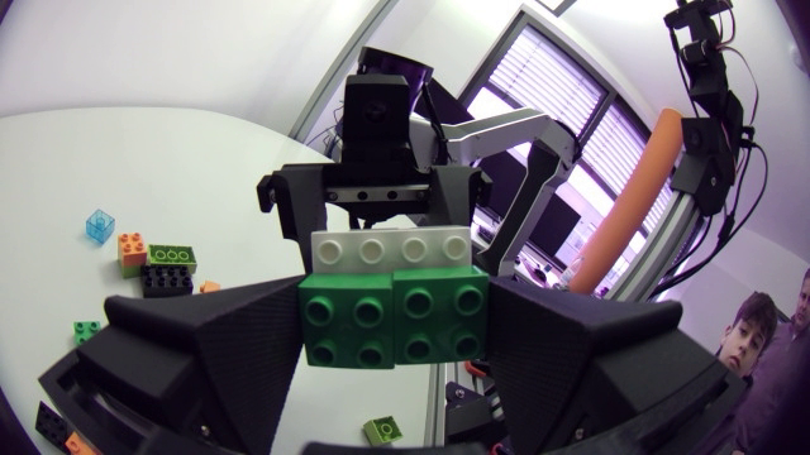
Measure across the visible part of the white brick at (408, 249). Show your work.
True size ≈ 6.4 cm
Edge pixels: (311, 253), (470, 247)
Size in pixels = √((470 - 311)² + (253 - 247)²) = 159 px
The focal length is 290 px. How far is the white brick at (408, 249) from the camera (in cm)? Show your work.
Distance from the camera = focal length × true size / size in pixels = 290 × 6.4 / 159 = 11.7 cm
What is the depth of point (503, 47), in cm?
207.2
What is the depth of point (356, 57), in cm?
97.1
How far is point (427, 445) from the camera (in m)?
0.256
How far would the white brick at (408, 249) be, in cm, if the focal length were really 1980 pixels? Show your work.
Distance from the camera = focal length × true size / size in pixels = 1980 × 6.4 / 159 = 79.7 cm
